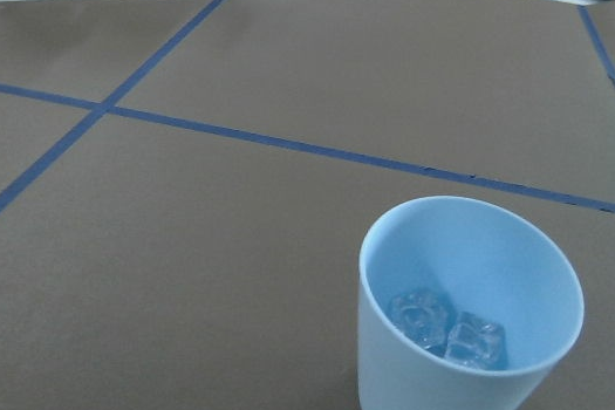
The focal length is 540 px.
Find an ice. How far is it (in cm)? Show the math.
Position in the image: (476, 343)
Edges: (449, 334), (505, 348)
Size in pixels = sqrt((505 - 449)**2 + (348 - 334)**2) = 58 px
Physical size ~ 2.3 cm
Depth = focal length * physical size / size in pixels = 540 * 2.3 / 58 = 21.4 cm
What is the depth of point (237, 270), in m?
0.289
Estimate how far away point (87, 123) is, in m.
0.378
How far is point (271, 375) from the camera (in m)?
0.243
